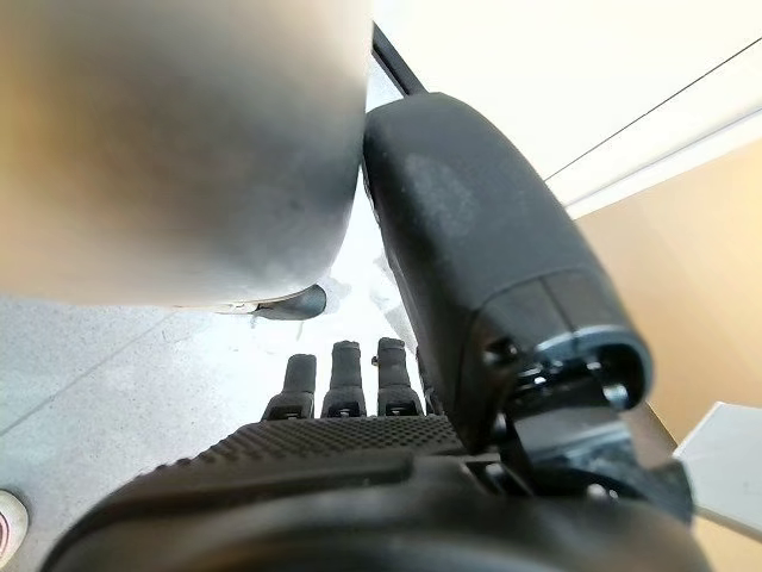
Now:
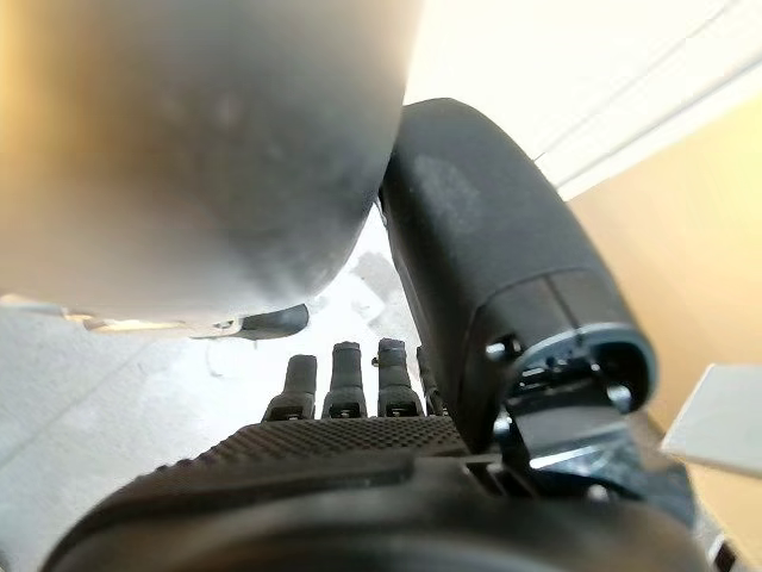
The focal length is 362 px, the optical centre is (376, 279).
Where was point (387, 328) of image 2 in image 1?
[402, 321]
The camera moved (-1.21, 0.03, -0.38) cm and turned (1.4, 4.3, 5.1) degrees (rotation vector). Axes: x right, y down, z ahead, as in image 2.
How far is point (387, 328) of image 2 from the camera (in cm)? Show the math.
Same point in image 1: (402, 321)
Lens distortion: small
Without the rotation = (402, 321) rotated by (-1.4, -4.3, -5.1) degrees = (379, 329)
Parallax in x = 379 - 387 = -8 px, too small to triangulate
Estimated depth ≈ 70.5 cm
